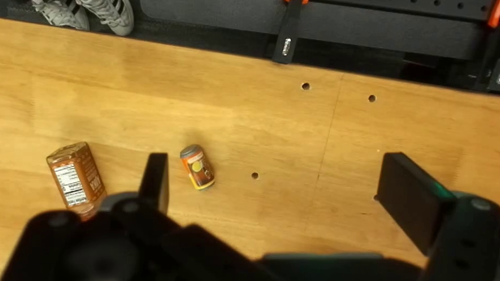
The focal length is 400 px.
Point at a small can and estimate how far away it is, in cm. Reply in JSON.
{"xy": [198, 168], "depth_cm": 49.6}
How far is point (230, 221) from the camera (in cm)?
54.3
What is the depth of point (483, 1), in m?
0.439
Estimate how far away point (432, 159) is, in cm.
49.2
